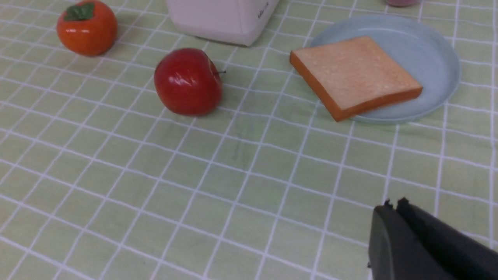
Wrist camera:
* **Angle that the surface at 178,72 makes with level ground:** 21°
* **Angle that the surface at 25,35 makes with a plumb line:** 90°
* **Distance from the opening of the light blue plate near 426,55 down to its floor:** 0.015 meters
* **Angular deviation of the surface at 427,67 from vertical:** 88°
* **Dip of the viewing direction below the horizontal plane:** 53°
